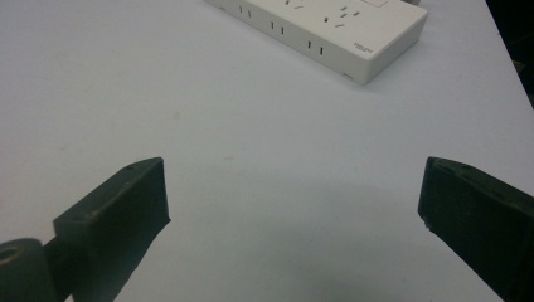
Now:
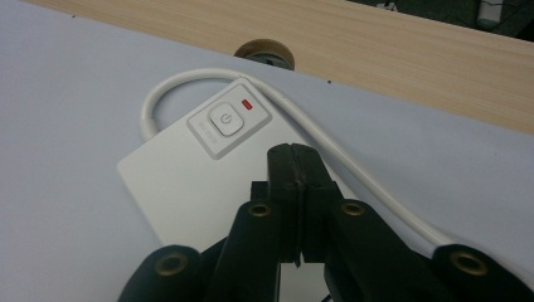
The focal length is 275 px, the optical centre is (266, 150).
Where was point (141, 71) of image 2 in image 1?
out of view
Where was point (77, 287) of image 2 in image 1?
[177, 31]
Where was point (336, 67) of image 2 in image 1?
out of view
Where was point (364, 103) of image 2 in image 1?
out of view
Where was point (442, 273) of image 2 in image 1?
on the gripper
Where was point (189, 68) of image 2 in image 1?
out of view
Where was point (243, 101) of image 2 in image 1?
out of view
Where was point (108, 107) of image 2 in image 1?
out of view
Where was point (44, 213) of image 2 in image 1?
[155, 15]
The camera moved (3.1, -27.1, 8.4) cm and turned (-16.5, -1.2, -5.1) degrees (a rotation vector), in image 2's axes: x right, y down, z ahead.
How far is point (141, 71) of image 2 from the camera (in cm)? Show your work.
Match in image 1: out of view, so can't triangulate
Depth by eye ≈ 18.8 cm
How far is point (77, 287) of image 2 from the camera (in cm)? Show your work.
Match in image 1: (177, 31)
Lens distortion: small
Without the rotation = (177, 31) rotated by (16.5, 1.2, 5.1) degrees = (183, -88)
Shift in y = -88 - 287 = -375 px
Pixels from centre = -88 - 150 = -238 px
Depth = (focal length * move down - pixels from centre * move ahead) / shift = (275 * (-27.1) - (-238) * 8.4) / (-375) = (-7452.5 - (-1999.2)) / (-375) = -5453.3 / (-375) = 14.5 cm
